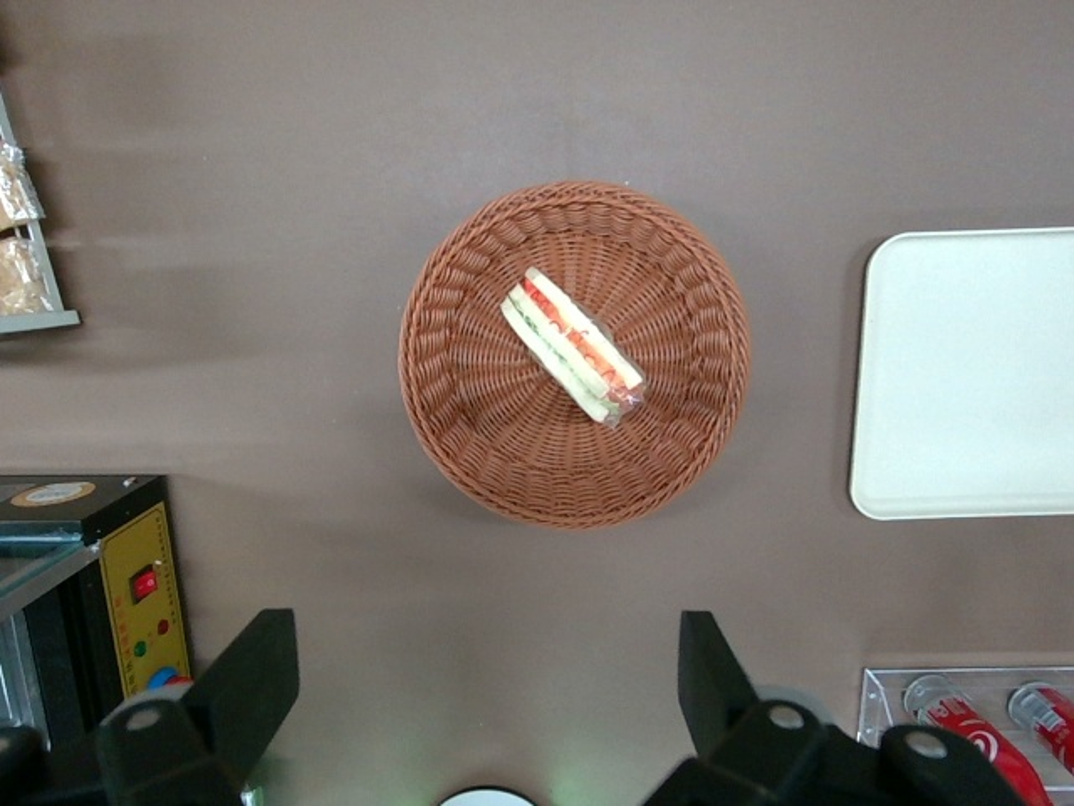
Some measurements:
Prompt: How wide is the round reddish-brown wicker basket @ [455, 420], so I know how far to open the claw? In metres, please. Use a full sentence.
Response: The true width of the round reddish-brown wicker basket @ [455, 420] is 0.290 m.

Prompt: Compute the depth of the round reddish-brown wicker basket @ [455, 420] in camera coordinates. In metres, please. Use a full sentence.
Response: Relative to the camera, the round reddish-brown wicker basket @ [455, 420] sits at a depth of 0.588 m.

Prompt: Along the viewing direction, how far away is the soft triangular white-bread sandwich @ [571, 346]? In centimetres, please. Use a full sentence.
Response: The soft triangular white-bread sandwich @ [571, 346] sits 49.8 cm from the camera.

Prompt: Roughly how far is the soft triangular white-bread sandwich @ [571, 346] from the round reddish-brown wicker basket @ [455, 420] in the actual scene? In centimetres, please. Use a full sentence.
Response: As the crow flies, the soft triangular white-bread sandwich @ [571, 346] to the round reddish-brown wicker basket @ [455, 420] is 14.7 cm.

